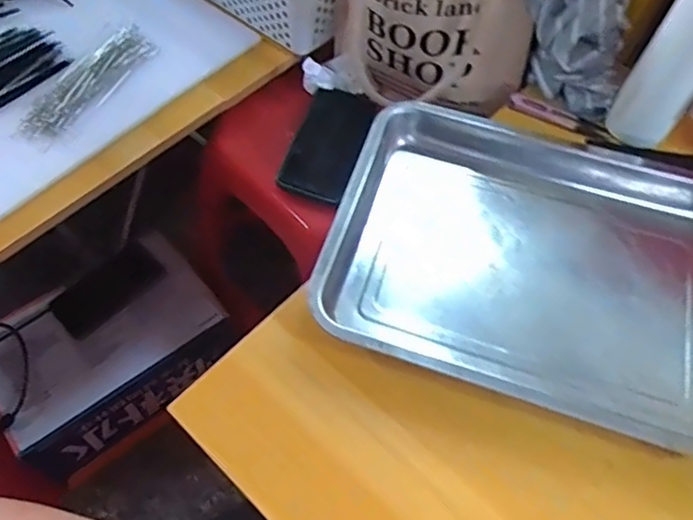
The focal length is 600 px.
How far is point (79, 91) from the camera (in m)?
0.672
